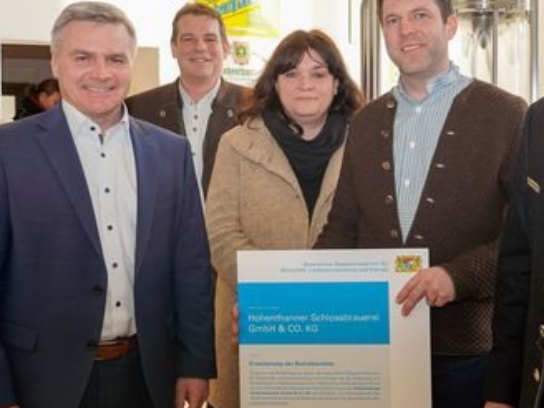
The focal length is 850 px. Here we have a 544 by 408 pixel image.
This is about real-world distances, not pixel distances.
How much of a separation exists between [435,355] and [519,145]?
1.72 ft

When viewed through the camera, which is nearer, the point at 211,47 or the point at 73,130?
the point at 73,130

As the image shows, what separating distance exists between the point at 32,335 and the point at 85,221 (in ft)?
0.85

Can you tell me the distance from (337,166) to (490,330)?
0.59 meters

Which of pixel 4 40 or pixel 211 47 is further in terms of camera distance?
pixel 4 40

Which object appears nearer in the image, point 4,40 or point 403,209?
point 403,209

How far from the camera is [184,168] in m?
2.05

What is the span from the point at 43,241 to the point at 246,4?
417 centimetres

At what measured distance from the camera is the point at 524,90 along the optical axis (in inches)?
107

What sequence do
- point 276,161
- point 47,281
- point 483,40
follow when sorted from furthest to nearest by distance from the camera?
1. point 483,40
2. point 276,161
3. point 47,281

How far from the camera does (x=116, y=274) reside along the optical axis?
1.90m

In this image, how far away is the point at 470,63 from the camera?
277 centimetres

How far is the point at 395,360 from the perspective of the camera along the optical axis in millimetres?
1798

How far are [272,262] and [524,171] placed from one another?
1.87 feet

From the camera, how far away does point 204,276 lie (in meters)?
2.06

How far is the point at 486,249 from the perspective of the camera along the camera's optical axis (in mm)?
1840

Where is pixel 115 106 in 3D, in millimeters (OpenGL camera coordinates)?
(-344, 215, -1920)

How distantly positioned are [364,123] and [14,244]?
83 centimetres

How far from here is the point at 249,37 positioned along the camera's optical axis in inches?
228

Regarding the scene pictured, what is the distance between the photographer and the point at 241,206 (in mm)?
2229

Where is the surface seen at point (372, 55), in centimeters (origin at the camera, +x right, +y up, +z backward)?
(36, 53, -300)

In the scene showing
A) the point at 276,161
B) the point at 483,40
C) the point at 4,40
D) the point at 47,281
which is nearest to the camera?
the point at 47,281

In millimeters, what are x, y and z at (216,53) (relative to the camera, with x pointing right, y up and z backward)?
(-203, 557, -3176)
